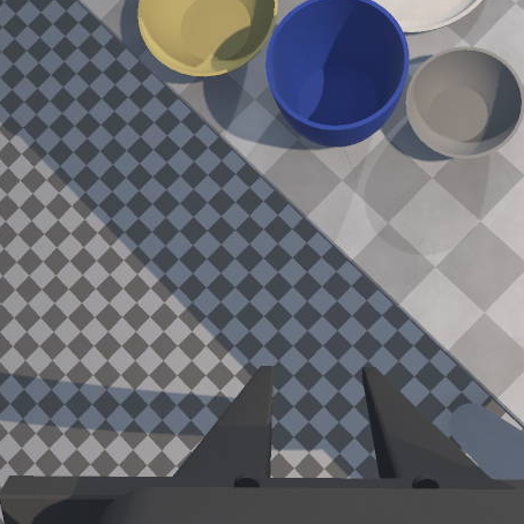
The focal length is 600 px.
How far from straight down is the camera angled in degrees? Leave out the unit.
9
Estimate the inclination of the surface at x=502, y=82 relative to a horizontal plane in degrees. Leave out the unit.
61
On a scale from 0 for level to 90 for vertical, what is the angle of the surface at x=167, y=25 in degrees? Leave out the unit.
44
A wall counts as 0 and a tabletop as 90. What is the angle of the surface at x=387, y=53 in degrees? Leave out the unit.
7
